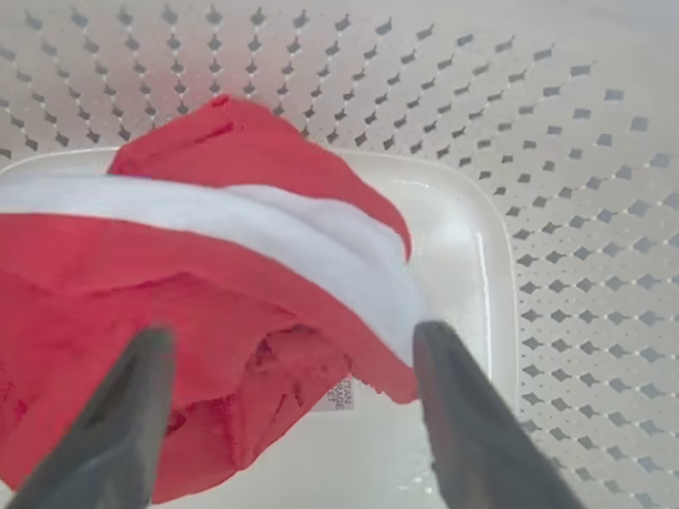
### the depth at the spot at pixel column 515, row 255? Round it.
about 29 centimetres

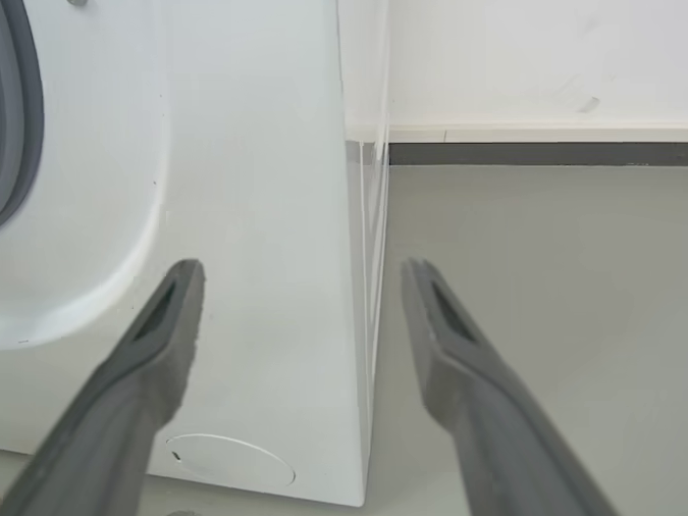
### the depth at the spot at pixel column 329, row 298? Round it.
about 26 centimetres

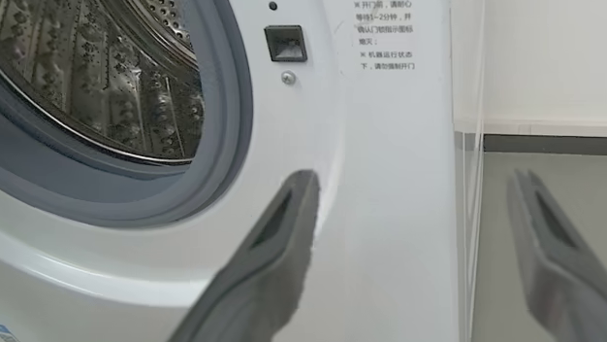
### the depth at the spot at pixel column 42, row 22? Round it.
about 64 centimetres

